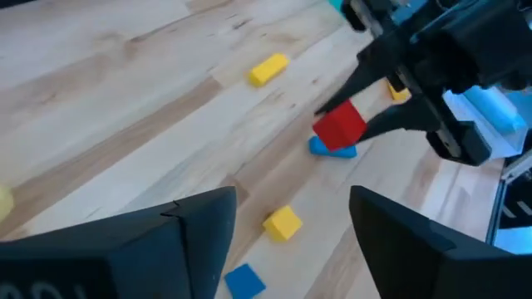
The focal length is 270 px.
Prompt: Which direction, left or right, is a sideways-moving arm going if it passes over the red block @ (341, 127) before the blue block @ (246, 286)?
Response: left

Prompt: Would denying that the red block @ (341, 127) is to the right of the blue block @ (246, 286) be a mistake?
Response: yes

